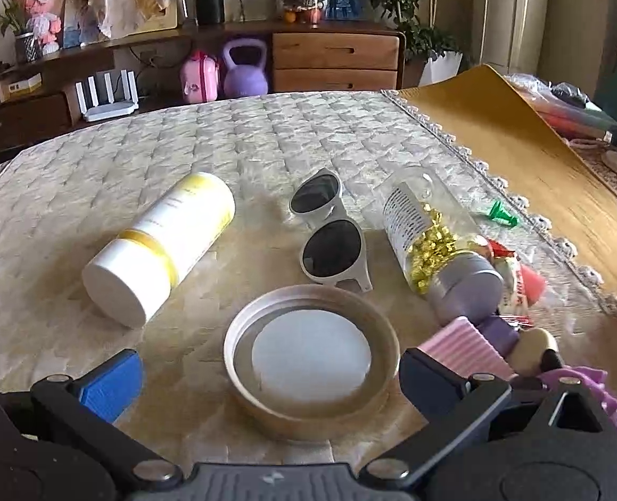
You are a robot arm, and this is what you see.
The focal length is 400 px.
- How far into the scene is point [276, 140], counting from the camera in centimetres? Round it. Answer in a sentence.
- Seen from the camera, point [276, 140] lies at a depth of 41 centimetres.
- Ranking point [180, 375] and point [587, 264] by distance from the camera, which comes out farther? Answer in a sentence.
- Between point [180, 375] and point [587, 264], the greater distance from the camera belongs to point [587, 264].
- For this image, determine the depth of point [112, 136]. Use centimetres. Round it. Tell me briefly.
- The photo places point [112, 136] at a depth of 43 centimetres.
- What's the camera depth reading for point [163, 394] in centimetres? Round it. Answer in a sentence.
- From the viewpoint of this photo, point [163, 394] is 17 centimetres away.
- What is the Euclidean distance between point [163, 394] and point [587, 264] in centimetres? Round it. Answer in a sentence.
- The segment joining point [163, 394] and point [587, 264] has a length of 31 centimetres.
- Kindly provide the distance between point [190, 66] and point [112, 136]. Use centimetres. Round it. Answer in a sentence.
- The direct distance between point [190, 66] and point [112, 136] works out to 114 centimetres.
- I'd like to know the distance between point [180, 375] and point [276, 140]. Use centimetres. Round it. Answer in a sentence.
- The real-world distance between point [180, 375] and point [276, 140] is approximately 29 centimetres.
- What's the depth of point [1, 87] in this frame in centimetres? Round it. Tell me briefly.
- Judging by eye, point [1, 87] is 122 centimetres from the camera.
